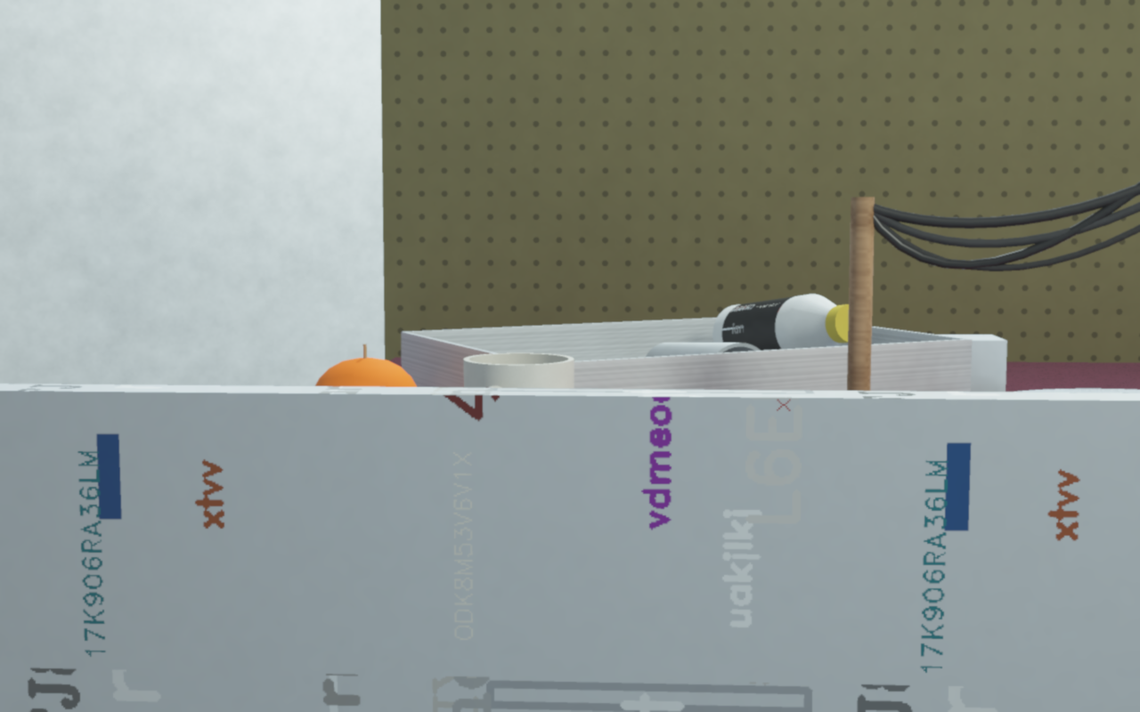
So which is further, point (755,376) or point (889,330)?
A) point (889,330)
B) point (755,376)
A)
So how far away from us is point (197,46) in this picture?
A) 3.3 m
B) 5.4 m
A)
Distance of the bottle at (784,323) from the lens?
A) 5.4 m
B) 2.6 m
C) 1.2 m
D) 11.4 m
C)
Which of point (557,330) and point (583,315) is at the front, depth-wise?
A) point (557,330)
B) point (583,315)
A)
At what distance from the camera does point (955,386) appear?
A) 0.6 m
B) 1.2 m
C) 2.3 m
D) 4.3 m
B)
Estimate depth: point (798,418).
A) 0.5 m
B) 0.9 m
C) 1.4 m
A)
